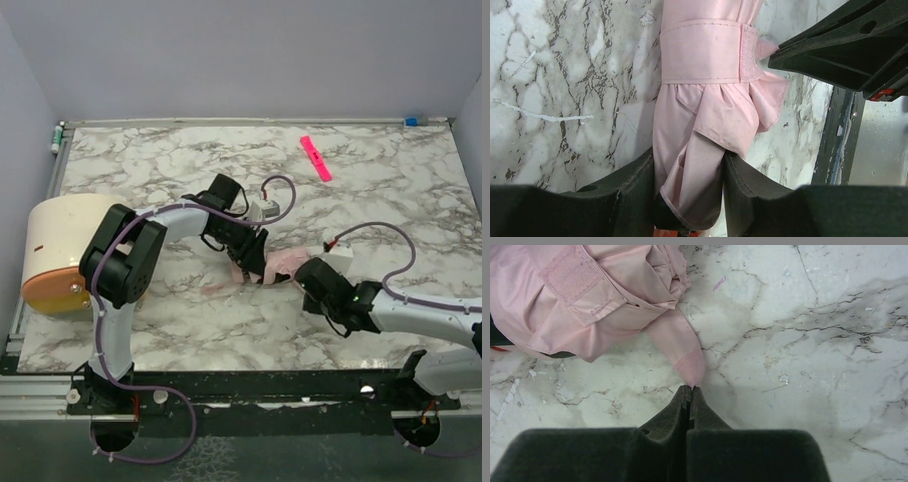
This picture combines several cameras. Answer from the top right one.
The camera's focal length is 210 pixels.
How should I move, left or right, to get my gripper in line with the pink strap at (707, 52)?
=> right
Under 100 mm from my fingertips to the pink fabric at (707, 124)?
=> Yes
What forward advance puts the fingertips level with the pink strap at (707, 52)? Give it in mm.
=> 6
